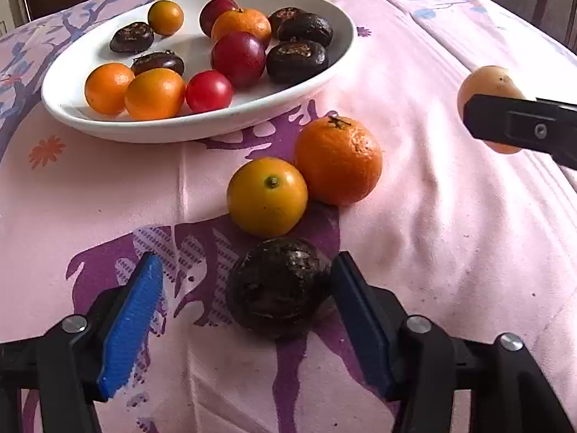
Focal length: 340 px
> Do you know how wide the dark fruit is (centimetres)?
4.1 centimeters
